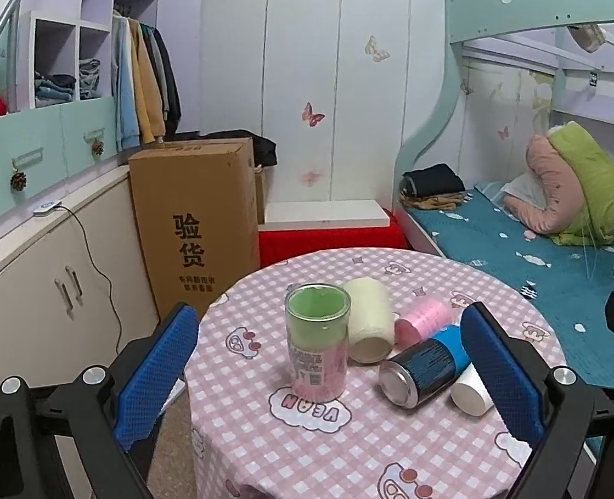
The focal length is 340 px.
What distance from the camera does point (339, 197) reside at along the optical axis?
1.94m

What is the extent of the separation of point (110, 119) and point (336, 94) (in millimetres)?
1156

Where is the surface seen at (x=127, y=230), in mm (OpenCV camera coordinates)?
(-669, -55, 1129)

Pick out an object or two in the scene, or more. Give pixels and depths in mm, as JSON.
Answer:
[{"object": "white paper cup", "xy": [471, 391], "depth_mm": 314}, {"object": "pink cup", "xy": [422, 323], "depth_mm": 420}, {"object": "pink checked cloth", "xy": [328, 455], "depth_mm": 305}, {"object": "cream cup", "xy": [370, 319], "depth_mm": 410}, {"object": "cardboard box", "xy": [197, 241], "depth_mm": 1227}]

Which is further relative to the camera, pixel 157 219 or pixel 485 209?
pixel 485 209

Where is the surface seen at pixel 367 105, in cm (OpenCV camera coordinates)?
(33.0, -78.4, 170.8)

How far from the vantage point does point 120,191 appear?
1071 millimetres

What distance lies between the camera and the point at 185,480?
835 millimetres

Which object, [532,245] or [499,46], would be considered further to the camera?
[499,46]

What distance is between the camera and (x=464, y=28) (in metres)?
1.32

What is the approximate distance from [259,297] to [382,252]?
0.29 m

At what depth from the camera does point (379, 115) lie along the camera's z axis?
173.5 cm

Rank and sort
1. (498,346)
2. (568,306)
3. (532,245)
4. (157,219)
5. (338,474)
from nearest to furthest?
(498,346) < (338,474) < (568,306) < (157,219) < (532,245)

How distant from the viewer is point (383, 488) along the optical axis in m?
0.26

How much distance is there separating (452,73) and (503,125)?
1.647 ft

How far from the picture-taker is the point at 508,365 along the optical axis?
0.247 ft

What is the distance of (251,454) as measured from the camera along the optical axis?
1.001 feet

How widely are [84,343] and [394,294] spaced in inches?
34.02
